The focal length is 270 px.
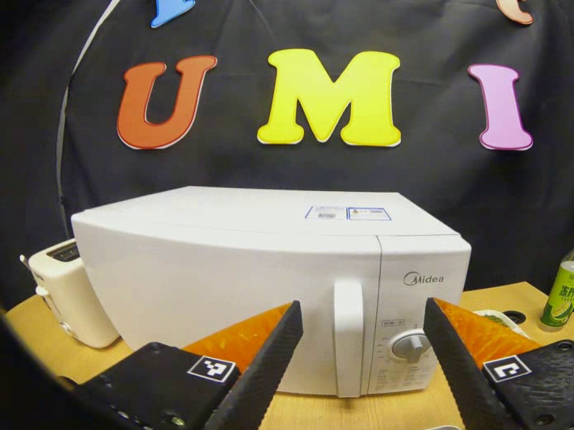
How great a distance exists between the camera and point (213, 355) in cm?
9.6

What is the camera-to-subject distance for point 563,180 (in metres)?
0.417

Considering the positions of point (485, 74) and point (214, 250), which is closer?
point (214, 250)

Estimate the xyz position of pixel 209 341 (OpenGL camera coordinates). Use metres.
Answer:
(-0.040, -0.066, -0.107)

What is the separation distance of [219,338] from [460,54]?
79.1cm

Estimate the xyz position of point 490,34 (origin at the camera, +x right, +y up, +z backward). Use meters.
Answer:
(0.527, 0.592, -0.408)

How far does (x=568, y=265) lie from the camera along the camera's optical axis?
0.694ft

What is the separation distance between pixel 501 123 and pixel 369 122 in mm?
352

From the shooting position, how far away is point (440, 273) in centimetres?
16.0

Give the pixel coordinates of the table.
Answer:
(328, 427)

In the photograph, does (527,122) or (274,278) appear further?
(527,122)

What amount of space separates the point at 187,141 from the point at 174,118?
0.084 metres

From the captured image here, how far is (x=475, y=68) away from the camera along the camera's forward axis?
448 millimetres

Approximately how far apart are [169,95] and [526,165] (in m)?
0.967

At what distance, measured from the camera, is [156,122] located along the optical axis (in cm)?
60.6

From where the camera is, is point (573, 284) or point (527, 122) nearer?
point (573, 284)

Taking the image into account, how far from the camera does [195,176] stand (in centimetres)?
62.0

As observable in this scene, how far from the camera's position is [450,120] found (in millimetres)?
498
